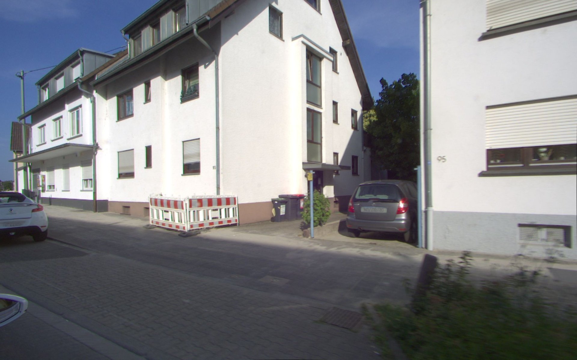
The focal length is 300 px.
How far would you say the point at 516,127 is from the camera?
19.4ft

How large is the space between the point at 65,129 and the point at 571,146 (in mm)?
23384

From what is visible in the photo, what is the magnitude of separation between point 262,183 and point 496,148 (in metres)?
7.84

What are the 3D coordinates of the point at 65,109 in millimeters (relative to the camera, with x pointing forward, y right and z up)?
(18418, -13977, 4588)

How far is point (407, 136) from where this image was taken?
1706cm

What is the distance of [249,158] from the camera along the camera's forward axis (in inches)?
441

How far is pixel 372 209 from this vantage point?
7595 millimetres

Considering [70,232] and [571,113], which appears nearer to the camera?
[571,113]

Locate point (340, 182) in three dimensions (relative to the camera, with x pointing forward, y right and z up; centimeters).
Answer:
(1683, 294, 14)

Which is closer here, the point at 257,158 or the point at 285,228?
the point at 285,228

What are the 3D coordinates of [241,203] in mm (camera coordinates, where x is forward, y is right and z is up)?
(10861, -1729, -624)

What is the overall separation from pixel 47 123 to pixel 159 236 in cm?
1852

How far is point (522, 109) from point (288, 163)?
8630 mm

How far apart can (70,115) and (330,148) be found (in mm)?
15449

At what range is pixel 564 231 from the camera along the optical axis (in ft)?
18.2

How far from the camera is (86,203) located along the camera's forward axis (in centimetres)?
1615

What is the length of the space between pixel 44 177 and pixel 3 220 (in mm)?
16704

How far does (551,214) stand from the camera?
556 cm

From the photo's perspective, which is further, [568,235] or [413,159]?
[413,159]

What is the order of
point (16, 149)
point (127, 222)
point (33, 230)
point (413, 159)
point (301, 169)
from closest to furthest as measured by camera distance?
point (33, 230) < point (127, 222) < point (301, 169) < point (413, 159) < point (16, 149)

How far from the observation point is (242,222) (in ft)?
35.7

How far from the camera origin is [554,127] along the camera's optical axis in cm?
560

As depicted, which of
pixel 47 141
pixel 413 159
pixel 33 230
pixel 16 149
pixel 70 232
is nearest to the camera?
pixel 33 230
